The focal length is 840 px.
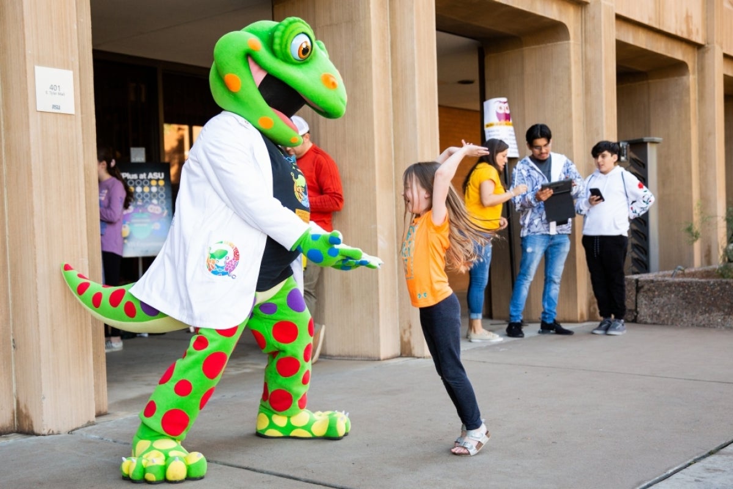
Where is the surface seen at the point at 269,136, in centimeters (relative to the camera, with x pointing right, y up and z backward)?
(-46, 51, -395)

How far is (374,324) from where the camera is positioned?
6.34m

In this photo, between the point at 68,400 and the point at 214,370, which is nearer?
the point at 214,370

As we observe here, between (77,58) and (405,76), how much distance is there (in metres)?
2.69

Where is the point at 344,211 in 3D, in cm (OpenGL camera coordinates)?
(-17, 25, -647)

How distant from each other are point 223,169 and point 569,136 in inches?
220

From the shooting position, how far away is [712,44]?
1101 cm

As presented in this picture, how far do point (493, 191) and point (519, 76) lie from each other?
2063 mm

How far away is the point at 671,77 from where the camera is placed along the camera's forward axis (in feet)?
36.3

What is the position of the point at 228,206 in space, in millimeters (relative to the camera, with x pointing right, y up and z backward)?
(-617, 168, -3729)

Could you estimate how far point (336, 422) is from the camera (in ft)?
13.6

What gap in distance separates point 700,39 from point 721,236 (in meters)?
2.72

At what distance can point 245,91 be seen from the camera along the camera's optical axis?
3822mm

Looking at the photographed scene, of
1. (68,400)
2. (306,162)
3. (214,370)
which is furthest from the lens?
(306,162)

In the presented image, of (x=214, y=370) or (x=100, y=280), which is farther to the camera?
(x=100, y=280)

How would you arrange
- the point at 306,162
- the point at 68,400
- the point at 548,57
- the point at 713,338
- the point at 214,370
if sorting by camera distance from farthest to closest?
1. the point at 548,57
2. the point at 713,338
3. the point at 306,162
4. the point at 68,400
5. the point at 214,370

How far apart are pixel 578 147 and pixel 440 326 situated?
524cm

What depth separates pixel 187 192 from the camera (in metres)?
3.83

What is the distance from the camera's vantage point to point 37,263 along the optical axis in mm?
4227

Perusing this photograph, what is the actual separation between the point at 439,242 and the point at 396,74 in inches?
112

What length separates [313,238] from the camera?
364 cm

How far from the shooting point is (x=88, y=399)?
14.6ft

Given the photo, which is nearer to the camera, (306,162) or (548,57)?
(306,162)
